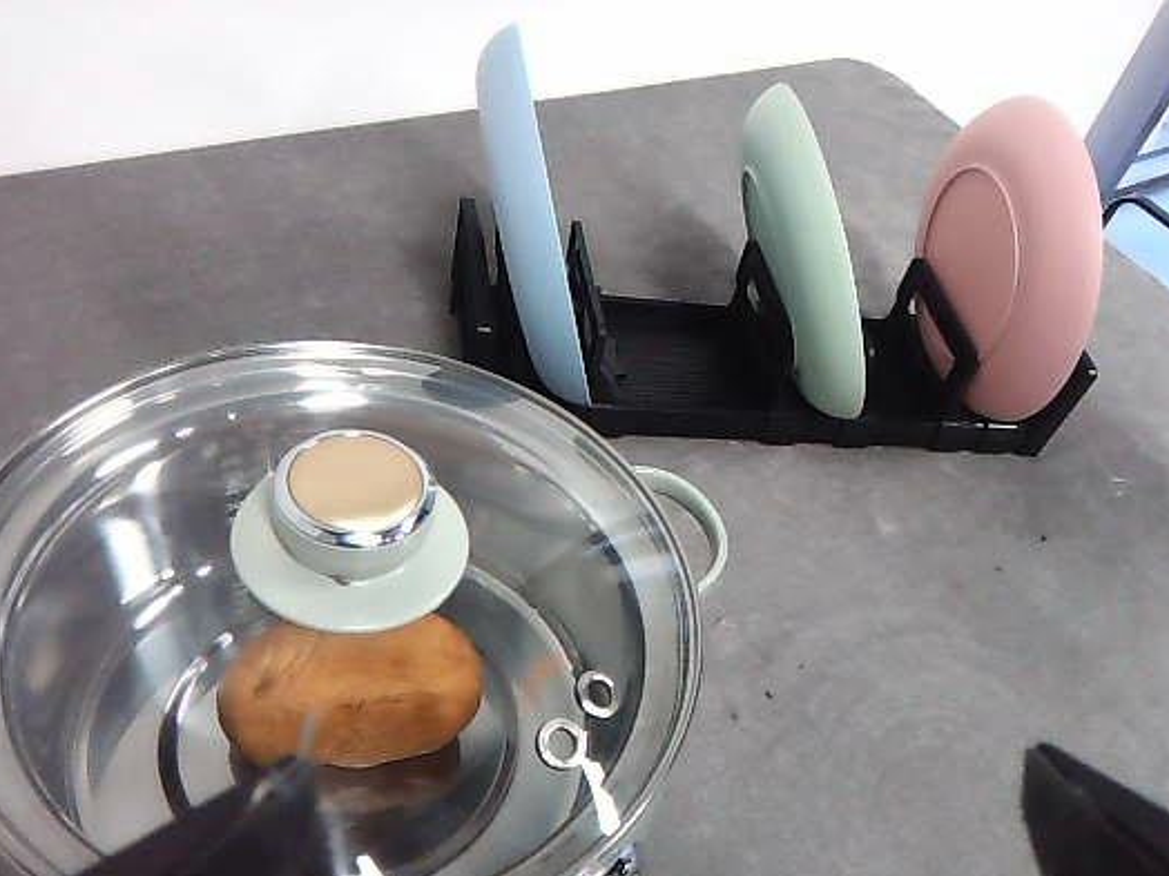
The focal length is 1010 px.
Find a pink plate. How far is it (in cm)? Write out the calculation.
Location: (1007, 235)
Opposite edges: (975, 118), (1062, 385)
Span in the image = sqrt((1062 - 975)^2 + (385 - 118)^2) = 281 px
True span ≈ 18.0 cm
Depth = focal length * true span / span in the image = 1010 * 18.0 / 281 = 64.7 cm
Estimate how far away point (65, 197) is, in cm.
63.8
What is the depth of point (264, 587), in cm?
30.8
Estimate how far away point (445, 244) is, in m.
0.711
